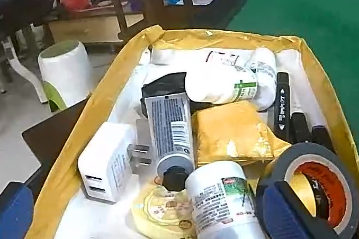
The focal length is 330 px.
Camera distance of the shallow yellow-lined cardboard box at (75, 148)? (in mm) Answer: 204 mm
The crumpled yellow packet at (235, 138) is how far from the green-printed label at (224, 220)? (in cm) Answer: 7.4 cm
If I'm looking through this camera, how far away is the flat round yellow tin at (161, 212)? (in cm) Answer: 17.7 cm
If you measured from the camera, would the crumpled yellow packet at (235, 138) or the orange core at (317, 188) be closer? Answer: the orange core
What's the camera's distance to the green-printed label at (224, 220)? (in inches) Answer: 5.4 in
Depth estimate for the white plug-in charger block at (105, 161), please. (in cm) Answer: 18.9 cm
